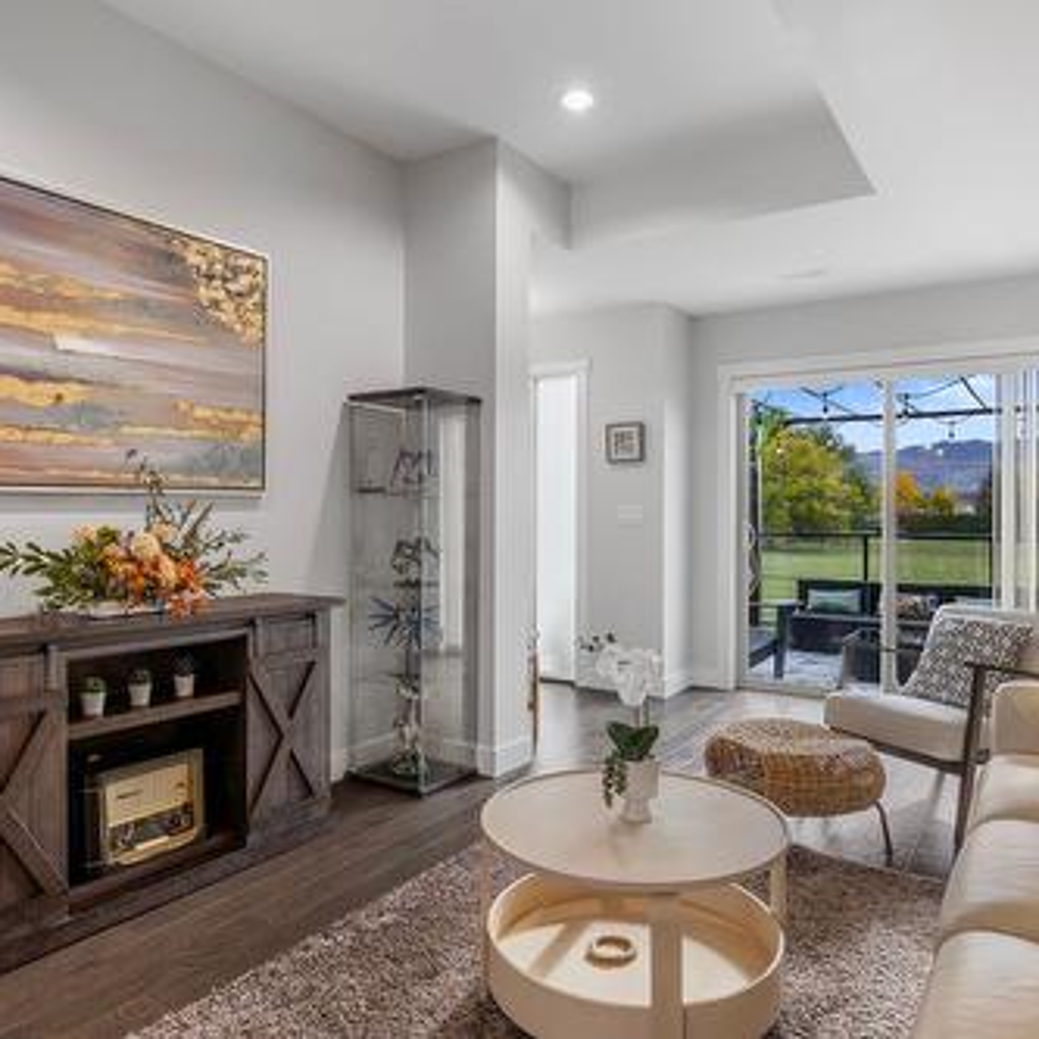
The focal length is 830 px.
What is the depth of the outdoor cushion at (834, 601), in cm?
548.8
